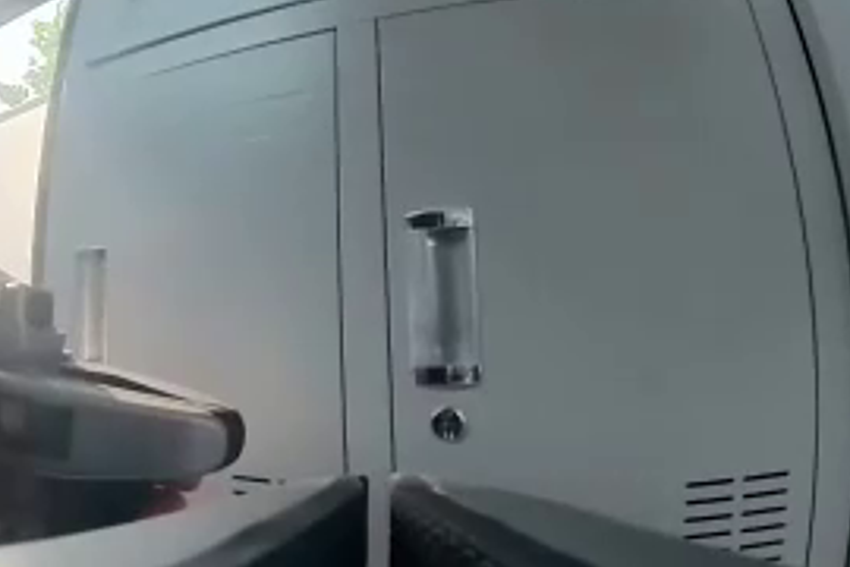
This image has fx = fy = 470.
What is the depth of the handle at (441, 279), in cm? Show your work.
Real size: about 10.8 cm
Opposite edges: (439, 208), (445, 385)
Size in the image = sqrt((445 - 439)^2 + (385 - 208)^2) = 177 px
Depth = focal length * real size / size in the image = 470 * 10.8 / 177 = 28.7 cm
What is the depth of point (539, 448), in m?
0.262
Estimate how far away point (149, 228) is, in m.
0.354
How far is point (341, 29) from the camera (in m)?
0.329
